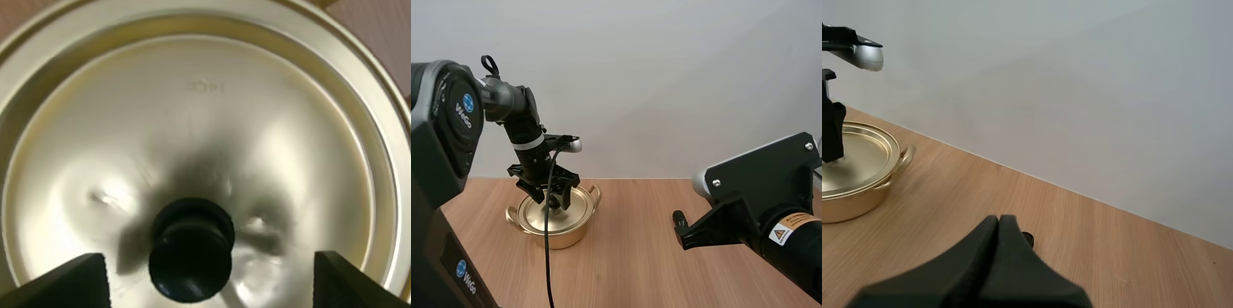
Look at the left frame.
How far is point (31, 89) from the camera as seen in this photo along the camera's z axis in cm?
13.2

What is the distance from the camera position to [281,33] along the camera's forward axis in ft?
0.421

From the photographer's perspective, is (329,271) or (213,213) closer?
(329,271)

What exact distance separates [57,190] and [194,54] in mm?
66

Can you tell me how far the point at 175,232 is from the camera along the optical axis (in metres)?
0.112

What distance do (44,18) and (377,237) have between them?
0.139 m

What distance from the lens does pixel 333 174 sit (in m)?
0.139

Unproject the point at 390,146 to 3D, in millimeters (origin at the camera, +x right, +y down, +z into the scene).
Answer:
(67, -3, 135)

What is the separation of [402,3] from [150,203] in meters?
0.164

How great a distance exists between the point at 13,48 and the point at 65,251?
6.9 centimetres

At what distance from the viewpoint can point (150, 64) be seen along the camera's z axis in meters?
0.134

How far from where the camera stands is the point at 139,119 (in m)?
0.136

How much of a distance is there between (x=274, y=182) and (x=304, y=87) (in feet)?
0.116

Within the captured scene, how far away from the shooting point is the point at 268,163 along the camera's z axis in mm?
137

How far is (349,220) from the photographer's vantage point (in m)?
0.142

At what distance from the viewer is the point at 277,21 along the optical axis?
127 mm

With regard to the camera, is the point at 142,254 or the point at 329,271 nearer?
the point at 329,271

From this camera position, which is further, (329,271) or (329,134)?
(329,134)

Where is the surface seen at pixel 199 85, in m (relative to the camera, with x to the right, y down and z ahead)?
(-0.002, -0.023, 0.135)

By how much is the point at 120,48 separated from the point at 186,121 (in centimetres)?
3.2

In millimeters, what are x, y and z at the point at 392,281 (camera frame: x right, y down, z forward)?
(73, 50, 142)
